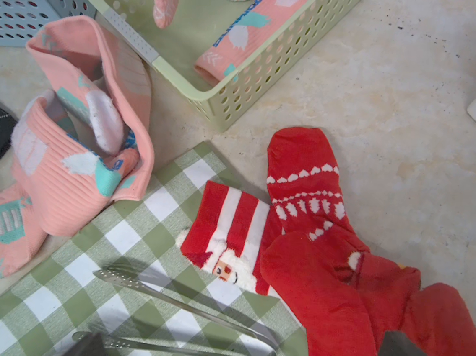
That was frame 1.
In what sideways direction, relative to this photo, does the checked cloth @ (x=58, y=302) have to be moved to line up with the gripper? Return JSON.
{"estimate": "right"}

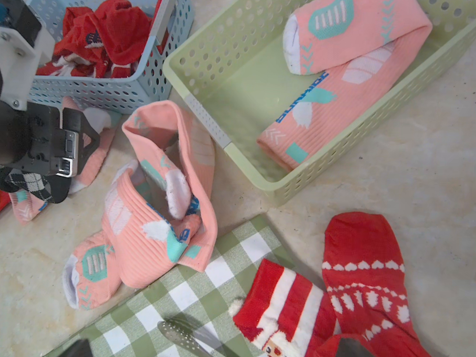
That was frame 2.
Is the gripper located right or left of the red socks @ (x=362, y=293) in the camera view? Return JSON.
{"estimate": "left"}

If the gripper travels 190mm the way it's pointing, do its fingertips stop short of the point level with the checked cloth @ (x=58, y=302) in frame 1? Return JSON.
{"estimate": false}

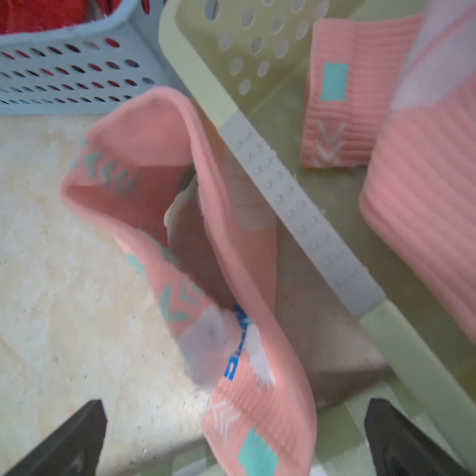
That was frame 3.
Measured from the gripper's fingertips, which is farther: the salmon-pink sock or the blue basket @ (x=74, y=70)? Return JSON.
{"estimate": "blue basket"}

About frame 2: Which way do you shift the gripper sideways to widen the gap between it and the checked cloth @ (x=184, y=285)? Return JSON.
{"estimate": "right"}

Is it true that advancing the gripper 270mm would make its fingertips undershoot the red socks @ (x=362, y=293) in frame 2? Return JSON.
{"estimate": false}

